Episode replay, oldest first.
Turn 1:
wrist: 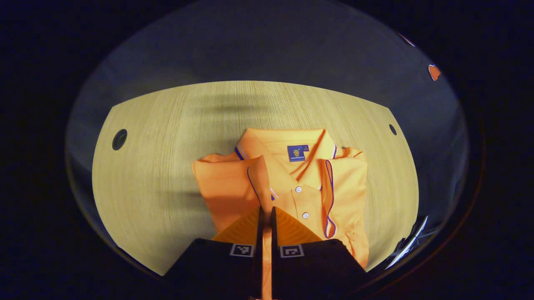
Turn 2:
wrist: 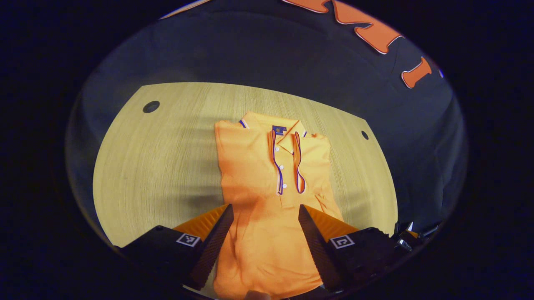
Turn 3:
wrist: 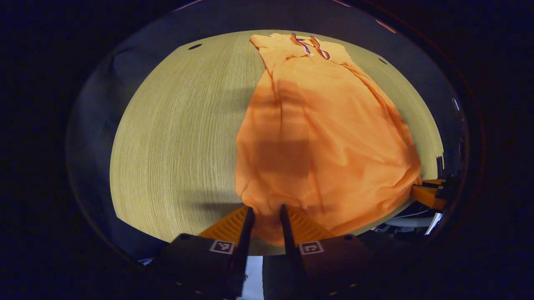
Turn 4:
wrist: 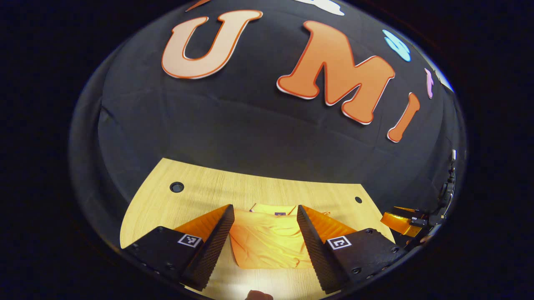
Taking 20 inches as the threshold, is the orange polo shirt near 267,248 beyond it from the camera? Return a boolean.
false
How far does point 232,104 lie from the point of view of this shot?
14.2 inches
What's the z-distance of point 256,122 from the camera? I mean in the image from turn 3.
6.5 inches
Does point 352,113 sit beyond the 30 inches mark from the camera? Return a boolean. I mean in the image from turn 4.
false
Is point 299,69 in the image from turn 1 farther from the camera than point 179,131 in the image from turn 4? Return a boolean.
false
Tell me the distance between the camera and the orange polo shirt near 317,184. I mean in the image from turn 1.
7.8 inches
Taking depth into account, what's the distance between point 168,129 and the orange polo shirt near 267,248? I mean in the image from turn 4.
22.2 inches
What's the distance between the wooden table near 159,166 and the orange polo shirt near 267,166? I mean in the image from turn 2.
9.0 inches
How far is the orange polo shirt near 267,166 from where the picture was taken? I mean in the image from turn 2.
10.7 inches
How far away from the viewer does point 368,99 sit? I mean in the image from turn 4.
12.7 inches
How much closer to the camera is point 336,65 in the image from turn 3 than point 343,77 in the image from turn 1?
1.9 inches
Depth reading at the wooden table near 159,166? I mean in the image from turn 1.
6.7 inches
